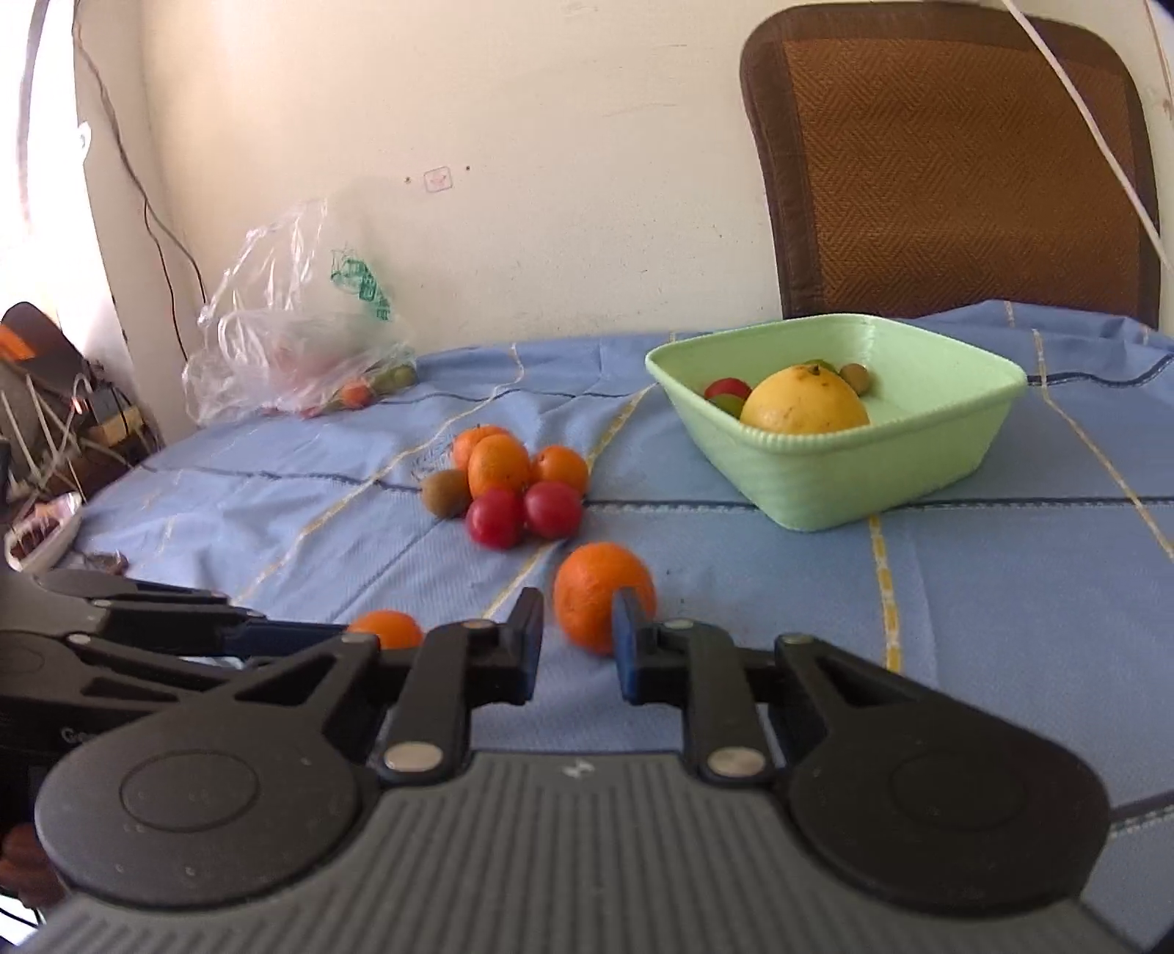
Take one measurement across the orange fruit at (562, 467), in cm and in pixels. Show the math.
Physical size ~ 3.0 cm
Endpoints: (533, 460), (589, 475)
Apparent size = sqrt((589 - 533)**2 + (475 - 460)**2) = 58 px
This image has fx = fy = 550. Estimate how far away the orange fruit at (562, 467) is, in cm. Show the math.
Depth = focal length * physical size / apparent size = 550 * 3.0 / 58 = 28.4 cm
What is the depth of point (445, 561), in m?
0.263
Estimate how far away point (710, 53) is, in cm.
34.7
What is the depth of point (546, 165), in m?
0.458
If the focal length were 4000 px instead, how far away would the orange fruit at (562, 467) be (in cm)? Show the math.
Depth = focal length * physical size / apparent size = 4000 * 3.0 / 58 = 206.9 cm
